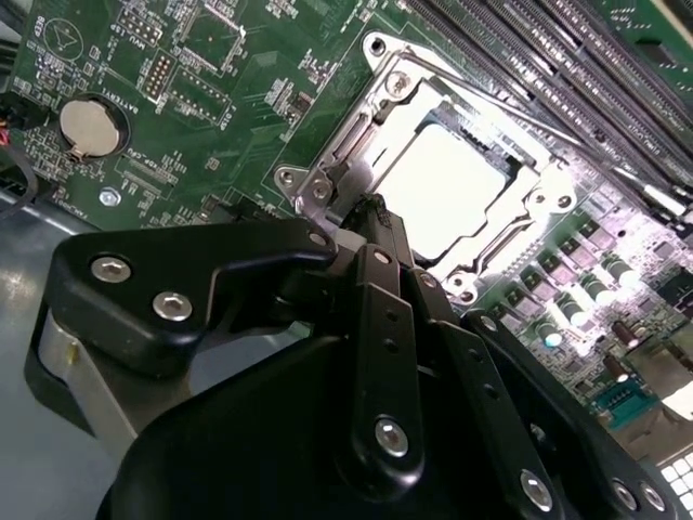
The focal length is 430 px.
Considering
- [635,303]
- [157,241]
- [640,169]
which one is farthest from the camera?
[635,303]

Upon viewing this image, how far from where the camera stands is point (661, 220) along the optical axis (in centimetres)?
16.5

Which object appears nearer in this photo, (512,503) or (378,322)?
(512,503)

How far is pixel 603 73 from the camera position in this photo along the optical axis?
14.6 cm

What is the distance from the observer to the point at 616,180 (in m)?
0.163

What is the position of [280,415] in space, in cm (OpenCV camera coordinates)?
(-1.0, 2.5, 6.8)

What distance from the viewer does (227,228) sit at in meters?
0.100

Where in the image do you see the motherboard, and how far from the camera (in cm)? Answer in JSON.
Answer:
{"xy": [217, 64], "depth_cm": 14.6}

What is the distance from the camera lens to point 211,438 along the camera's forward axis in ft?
0.195

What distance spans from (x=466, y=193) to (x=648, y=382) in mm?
131

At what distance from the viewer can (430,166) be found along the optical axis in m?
0.156

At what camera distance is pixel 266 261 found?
98 mm

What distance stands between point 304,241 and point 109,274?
1.91 inches

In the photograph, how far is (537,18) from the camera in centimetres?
13.7

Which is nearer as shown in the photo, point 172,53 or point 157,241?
point 157,241

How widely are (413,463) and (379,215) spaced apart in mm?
99

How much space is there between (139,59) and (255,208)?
0.064 meters

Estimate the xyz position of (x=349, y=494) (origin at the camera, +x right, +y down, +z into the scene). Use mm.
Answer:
(1, 34, 61)
